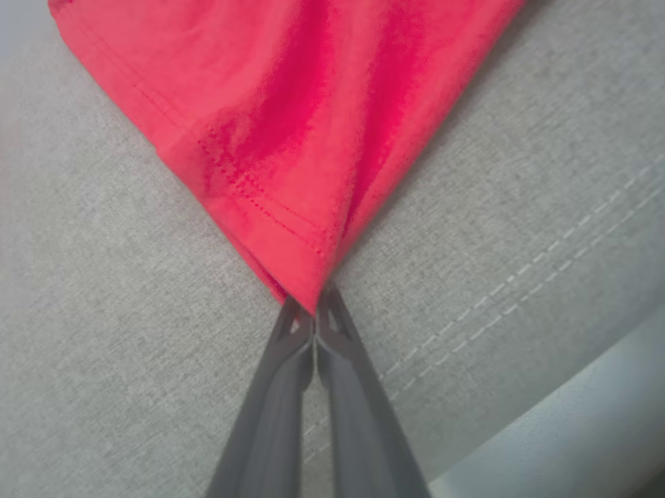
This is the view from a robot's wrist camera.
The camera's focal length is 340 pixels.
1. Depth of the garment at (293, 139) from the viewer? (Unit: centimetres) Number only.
11.9
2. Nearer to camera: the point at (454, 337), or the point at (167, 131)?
point at (454, 337)
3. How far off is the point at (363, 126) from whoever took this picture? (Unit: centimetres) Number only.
10.8
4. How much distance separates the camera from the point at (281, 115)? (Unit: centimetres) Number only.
12.0
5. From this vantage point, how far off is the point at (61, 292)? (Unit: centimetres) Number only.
12.6
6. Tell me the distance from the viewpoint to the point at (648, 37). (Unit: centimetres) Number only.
10.3
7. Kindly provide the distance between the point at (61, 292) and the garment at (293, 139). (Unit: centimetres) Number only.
10.7
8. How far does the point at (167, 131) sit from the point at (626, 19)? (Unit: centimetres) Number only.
16.3
